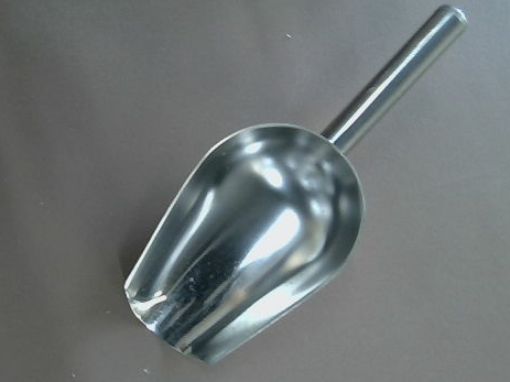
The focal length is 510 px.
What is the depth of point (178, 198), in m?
0.279
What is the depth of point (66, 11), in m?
0.306
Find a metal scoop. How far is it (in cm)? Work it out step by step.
Pixel: (258, 231)
Edges: (243, 129), (363, 209)
Span in the image = √((363 - 243)² + (209 - 129)²) = 144 px
Physical span ≈ 7.7 cm
Depth = focal length × physical span / span in the image = 510 × 7.7 / 144 = 27.3 cm
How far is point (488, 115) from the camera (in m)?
0.324
